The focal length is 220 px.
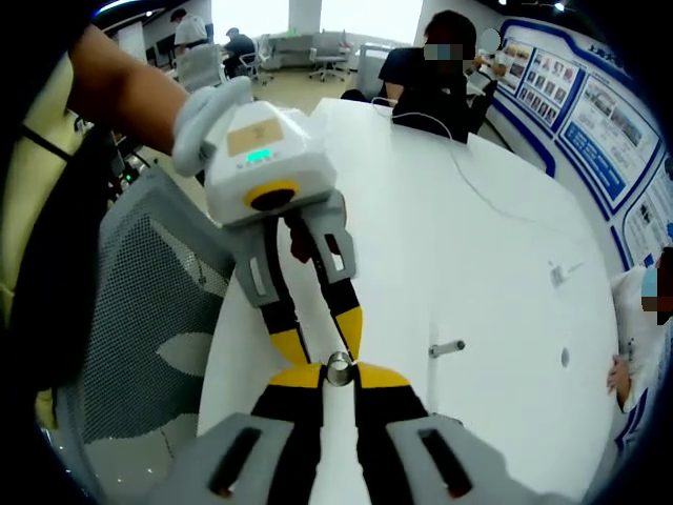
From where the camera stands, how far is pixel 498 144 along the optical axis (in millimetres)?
2210

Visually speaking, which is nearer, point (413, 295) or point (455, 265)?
point (413, 295)

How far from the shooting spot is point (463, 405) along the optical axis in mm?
202

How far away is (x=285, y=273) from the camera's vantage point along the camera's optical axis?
270 millimetres

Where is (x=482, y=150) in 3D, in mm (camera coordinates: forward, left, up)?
(506, -424, 325)

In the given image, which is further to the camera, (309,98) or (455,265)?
(309,98)

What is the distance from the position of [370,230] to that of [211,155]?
0.825 feet

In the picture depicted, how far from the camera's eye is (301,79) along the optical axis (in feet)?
8.79

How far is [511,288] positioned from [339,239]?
12.74 inches

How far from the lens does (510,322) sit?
0.853ft

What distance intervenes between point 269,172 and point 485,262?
350 millimetres

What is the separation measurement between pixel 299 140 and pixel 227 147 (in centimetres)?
3.3

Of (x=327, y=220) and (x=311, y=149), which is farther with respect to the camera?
(x=327, y=220)

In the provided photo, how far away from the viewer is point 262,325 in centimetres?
23.6

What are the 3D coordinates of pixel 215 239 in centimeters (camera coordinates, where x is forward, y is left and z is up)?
(24.4, 15.6, 2.5)

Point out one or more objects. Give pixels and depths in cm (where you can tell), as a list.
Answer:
- mesh chair [148,305]
- spring [339,368]: 11.4 cm
- bare metal pin [447,345]: 20.2 cm

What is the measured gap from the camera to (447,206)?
1.175 feet

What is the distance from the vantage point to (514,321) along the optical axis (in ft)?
0.86
